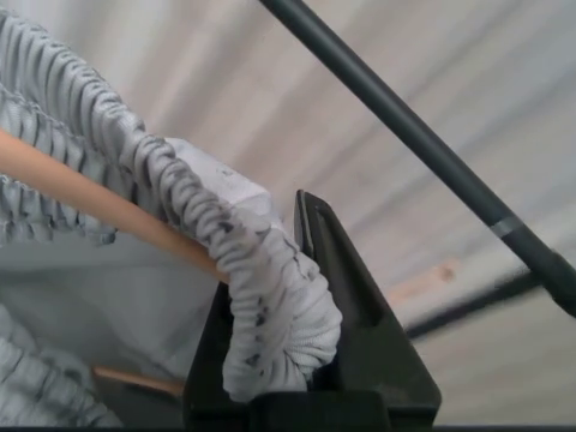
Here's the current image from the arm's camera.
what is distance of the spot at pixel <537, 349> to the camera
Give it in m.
Roughly 1.201 m.

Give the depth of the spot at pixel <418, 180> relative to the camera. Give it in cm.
The spot at pixel <418, 180> sits about 103.9 cm away.

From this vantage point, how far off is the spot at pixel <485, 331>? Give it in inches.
Looks like 48.1 in.

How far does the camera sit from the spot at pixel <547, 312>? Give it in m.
I'd estimate 1.128 m.

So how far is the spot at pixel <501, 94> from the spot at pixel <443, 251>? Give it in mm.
The distance is about 444 mm.

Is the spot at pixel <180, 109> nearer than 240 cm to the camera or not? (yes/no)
yes

